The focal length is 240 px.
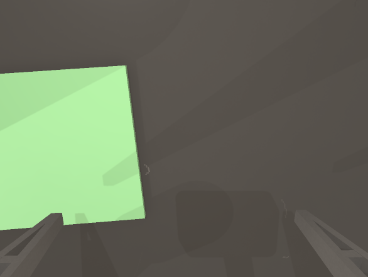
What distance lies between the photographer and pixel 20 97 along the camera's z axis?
97mm

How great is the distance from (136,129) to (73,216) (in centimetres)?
5.4

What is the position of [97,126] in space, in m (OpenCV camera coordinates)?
(-0.038, -0.005, 0.103)

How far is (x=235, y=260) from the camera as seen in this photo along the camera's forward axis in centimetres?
13.4

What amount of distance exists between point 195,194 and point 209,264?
0.150 ft

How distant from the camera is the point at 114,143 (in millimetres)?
106

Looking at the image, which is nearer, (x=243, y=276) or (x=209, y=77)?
(x=209, y=77)

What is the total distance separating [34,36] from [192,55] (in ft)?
0.210

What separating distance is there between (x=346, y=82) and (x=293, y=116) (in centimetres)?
2.7

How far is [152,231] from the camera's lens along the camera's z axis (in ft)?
0.410

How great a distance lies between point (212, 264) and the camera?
134mm

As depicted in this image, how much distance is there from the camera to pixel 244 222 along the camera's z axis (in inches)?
4.98

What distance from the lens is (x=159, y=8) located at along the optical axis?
93 mm

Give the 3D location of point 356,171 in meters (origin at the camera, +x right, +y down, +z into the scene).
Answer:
(0.087, 0.017, 0.121)

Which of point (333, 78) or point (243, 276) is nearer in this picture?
point (333, 78)

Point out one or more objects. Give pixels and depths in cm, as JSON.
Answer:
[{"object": "tile", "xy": [59, 146], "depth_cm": 10.5}]

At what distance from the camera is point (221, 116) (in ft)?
0.354
